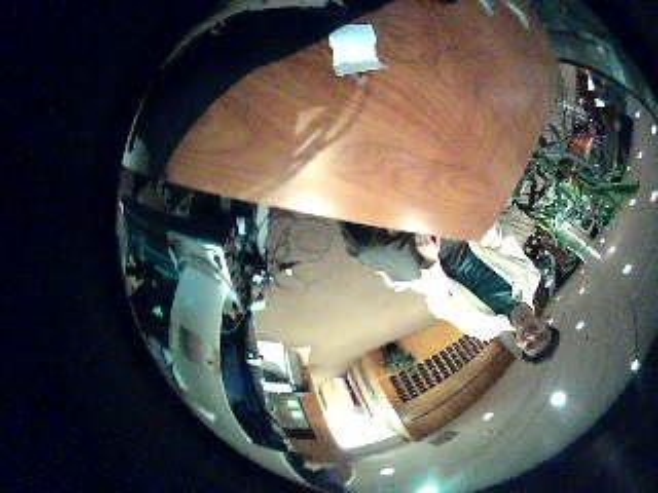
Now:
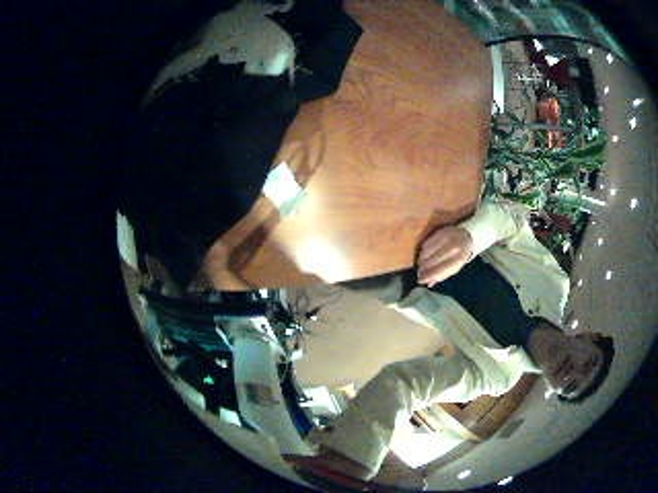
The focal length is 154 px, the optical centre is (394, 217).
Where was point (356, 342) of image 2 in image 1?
[325, 306]
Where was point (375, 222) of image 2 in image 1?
[415, 147]
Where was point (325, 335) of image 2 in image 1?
[296, 292]
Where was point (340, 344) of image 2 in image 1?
[308, 304]
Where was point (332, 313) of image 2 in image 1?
[308, 271]
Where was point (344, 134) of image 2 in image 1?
[419, 23]
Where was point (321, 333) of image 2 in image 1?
[292, 289]
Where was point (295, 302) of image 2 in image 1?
[273, 250]
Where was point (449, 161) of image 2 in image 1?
[510, 125]
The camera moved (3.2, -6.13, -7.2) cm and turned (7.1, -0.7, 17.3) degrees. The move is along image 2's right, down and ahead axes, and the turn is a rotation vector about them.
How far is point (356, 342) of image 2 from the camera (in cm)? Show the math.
Match in image 1: (325, 306)
Lens distortion: too large to triangulate
Estimated depth ≈ 140.3 cm
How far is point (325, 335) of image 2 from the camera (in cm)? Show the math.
Match in image 1: (296, 292)
Lens distortion: too large to triangulate
Estimated depth ≈ 116.3 cm
